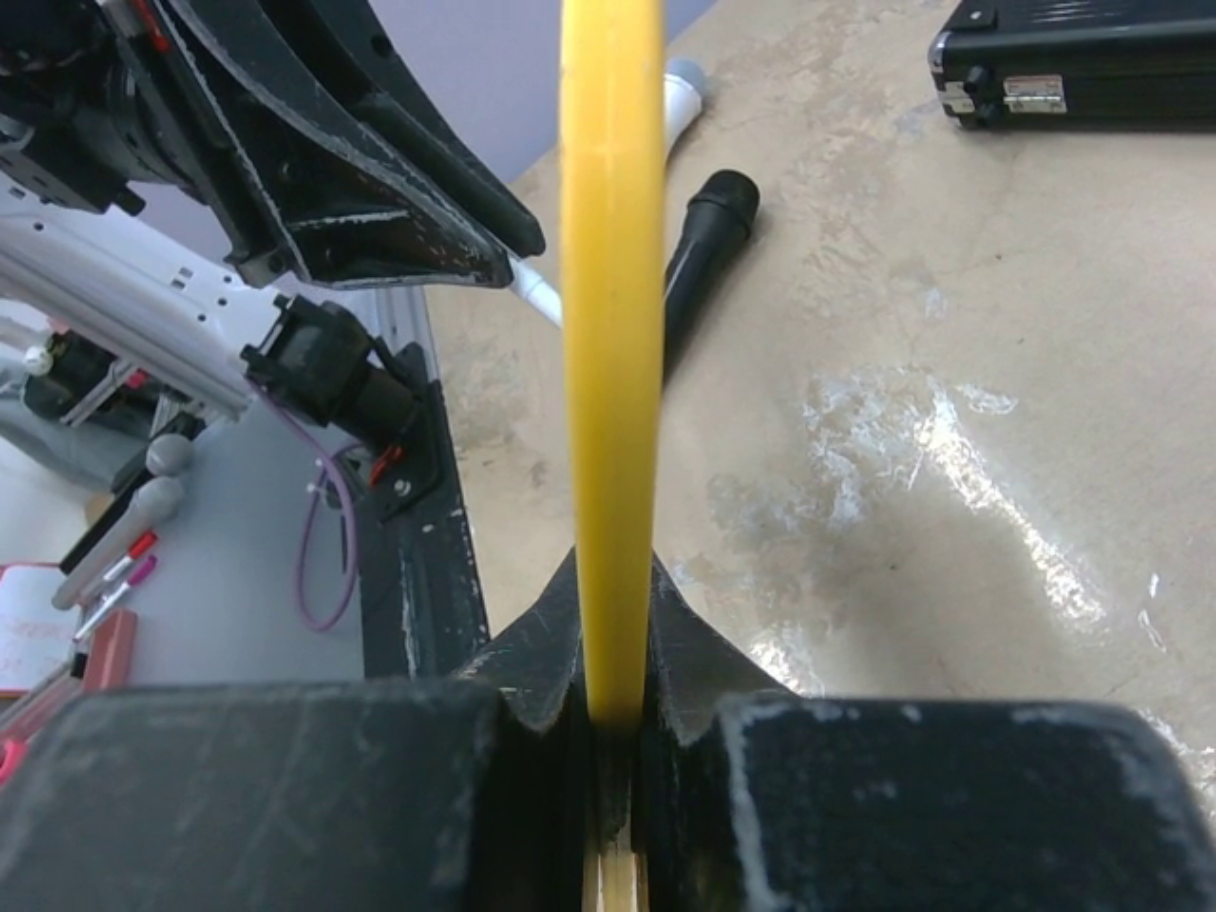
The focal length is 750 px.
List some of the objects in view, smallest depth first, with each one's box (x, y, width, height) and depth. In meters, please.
black hard case: [929, 0, 287, 129]; 0.409 m
black microphone: [665, 169, 95, 207]; 0.507 m
white microphone: [509, 59, 198, 268]; 0.626 m
red pen: [80, 532, 78, 72]; 0.885 m

